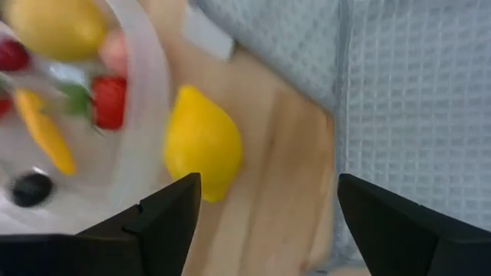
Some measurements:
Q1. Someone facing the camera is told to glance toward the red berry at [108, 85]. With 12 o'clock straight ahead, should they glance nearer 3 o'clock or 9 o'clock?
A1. 3 o'clock.

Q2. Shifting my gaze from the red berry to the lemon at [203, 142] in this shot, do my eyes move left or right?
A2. Right.

